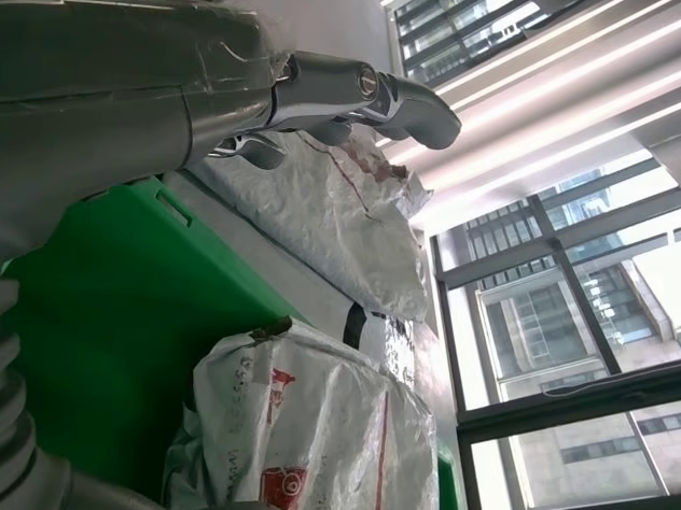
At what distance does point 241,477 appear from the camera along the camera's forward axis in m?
0.198

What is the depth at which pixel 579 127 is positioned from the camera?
11.745 ft

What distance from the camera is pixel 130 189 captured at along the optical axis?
188 millimetres

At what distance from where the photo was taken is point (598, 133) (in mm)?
3577

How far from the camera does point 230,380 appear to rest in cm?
21.1

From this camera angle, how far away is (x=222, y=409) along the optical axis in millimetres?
207

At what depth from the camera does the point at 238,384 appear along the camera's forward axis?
21.0cm

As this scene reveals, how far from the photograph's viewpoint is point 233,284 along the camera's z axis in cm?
22.8
